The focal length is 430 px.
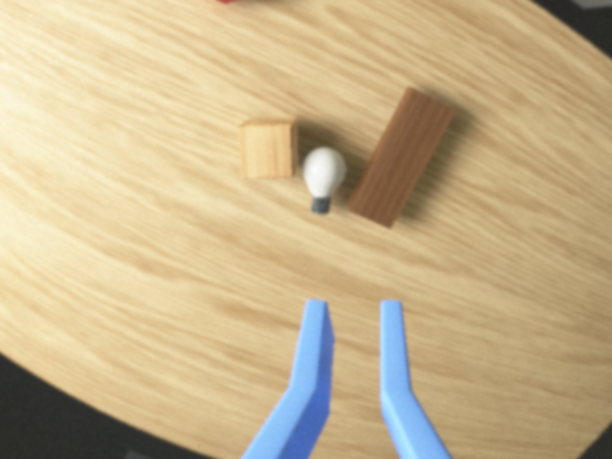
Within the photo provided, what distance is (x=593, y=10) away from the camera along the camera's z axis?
82.4cm

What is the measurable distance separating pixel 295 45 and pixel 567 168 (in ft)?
0.762

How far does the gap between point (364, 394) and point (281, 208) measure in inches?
7.94

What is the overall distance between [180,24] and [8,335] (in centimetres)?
39.0

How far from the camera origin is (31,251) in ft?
1.182

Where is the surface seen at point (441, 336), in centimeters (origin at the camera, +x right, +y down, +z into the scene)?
(11.7, 9.8, 36.2)

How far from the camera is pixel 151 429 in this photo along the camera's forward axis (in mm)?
440

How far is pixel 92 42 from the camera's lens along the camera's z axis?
0.928 ft

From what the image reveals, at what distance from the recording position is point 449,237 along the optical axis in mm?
323

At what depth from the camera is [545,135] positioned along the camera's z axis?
285 mm

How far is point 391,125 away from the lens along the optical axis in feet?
0.909

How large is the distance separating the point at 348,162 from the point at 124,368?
30.9 cm

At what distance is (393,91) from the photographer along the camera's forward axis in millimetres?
283

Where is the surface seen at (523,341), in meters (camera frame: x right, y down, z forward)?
(0.200, 0.112, 0.362)
